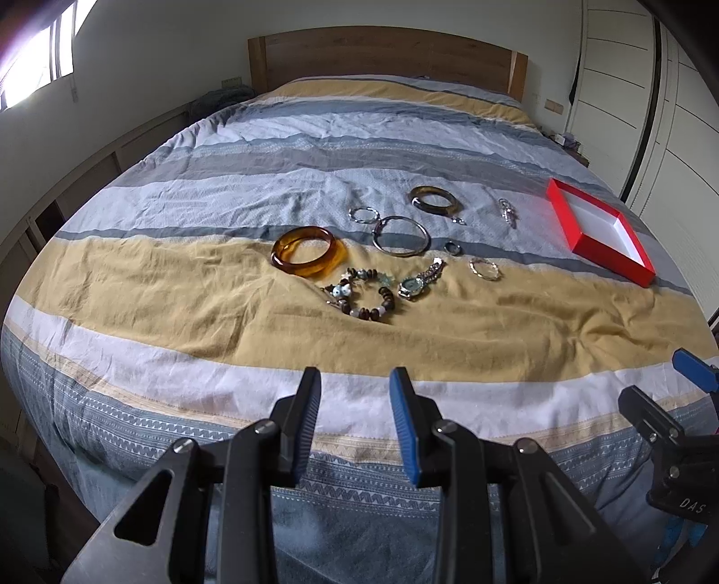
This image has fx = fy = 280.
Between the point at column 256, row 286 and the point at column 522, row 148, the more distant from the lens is the point at column 522, row 148.
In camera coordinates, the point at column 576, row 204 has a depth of 40.8 cm.
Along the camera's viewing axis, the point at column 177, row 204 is 39.5 cm out.
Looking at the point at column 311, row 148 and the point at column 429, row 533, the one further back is the point at column 311, row 148.
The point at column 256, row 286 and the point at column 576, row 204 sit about 60.6 cm from each other.
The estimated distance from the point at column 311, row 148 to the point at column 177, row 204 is 31.8 cm.
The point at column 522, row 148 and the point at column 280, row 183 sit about 81.2 cm from each other.
